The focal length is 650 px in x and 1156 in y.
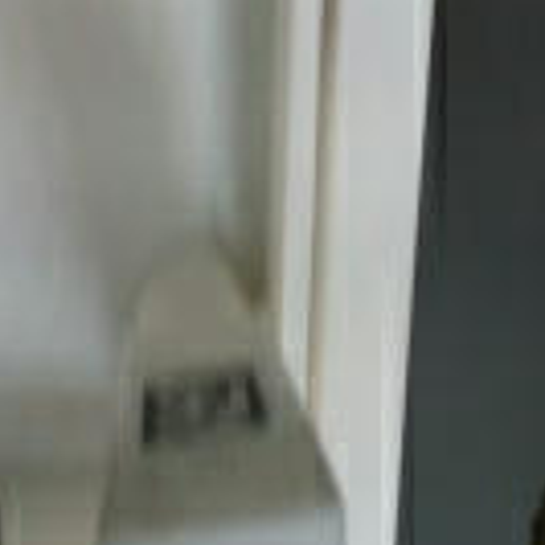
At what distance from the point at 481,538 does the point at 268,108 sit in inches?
3.97

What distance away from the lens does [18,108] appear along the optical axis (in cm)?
15.3

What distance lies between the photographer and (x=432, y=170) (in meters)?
0.177

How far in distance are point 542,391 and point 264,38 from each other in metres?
0.102

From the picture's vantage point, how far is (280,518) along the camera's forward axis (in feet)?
0.269

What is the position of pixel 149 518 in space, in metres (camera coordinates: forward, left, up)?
(0.082, 0.016, -0.017)

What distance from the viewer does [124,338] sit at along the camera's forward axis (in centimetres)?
17.0

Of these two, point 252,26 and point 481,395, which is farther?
point 481,395

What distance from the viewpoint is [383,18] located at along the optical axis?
139mm

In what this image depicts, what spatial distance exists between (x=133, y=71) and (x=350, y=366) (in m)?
0.066

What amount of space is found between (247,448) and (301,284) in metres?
0.060

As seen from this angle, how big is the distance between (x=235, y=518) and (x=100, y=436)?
100 mm

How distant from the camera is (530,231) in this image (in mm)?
185

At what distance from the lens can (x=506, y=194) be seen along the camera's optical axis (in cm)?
18.2

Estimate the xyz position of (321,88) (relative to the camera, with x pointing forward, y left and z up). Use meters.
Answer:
(0.141, -0.011, 0.023)

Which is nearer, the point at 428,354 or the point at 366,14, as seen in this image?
the point at 366,14

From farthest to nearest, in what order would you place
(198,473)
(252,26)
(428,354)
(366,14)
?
(428,354) → (252,26) → (366,14) → (198,473)

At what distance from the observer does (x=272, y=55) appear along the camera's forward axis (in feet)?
0.528

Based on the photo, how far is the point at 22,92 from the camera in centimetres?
15.3

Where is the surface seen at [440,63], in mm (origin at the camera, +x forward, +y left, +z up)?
(171, -44, 31)

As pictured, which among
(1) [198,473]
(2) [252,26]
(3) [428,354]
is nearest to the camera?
(1) [198,473]

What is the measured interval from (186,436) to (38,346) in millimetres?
84

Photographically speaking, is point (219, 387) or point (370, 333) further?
point (370, 333)
